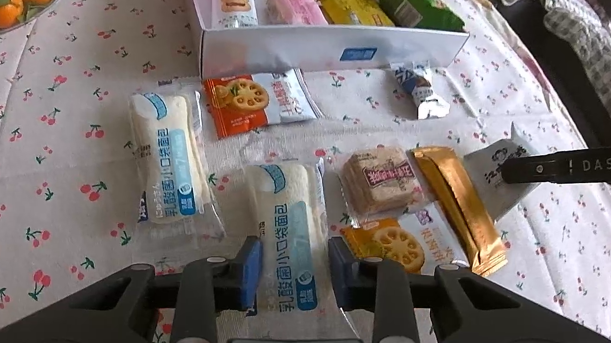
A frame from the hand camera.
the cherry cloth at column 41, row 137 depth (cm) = 19.2
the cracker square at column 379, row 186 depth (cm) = 19.5
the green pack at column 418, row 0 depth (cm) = 29.1
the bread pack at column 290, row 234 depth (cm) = 14.3
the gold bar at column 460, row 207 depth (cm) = 20.7
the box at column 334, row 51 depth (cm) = 25.6
